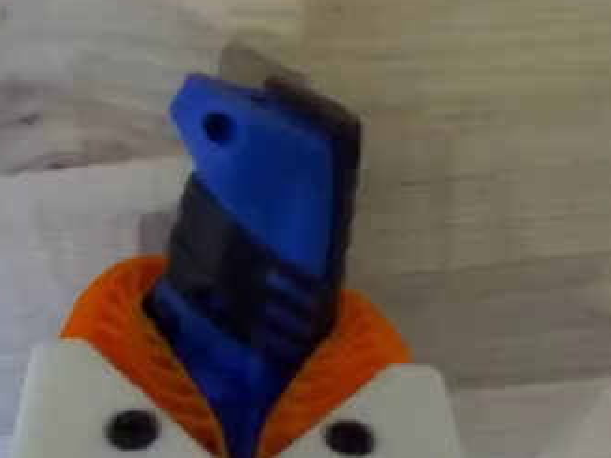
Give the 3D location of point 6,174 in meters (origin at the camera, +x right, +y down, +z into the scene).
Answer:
(-0.092, -0.017, 0.202)

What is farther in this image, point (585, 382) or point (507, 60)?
point (585, 382)

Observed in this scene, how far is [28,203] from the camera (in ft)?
0.68

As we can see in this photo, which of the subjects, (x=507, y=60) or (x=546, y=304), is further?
(x=546, y=304)

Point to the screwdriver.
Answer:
(259, 228)

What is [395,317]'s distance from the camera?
0.750 ft

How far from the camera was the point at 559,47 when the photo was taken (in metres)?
0.20

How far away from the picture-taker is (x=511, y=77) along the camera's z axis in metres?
0.20

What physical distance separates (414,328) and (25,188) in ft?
0.44

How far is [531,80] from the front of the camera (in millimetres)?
205

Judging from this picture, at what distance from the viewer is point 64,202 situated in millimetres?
207

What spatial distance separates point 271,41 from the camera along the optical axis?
7.67 inches

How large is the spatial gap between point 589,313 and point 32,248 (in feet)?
0.60

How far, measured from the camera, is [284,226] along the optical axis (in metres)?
0.17

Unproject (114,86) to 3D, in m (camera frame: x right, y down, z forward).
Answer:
(-0.056, -0.042, 0.196)

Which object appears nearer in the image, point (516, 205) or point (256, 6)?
point (256, 6)

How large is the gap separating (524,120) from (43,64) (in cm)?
14.1
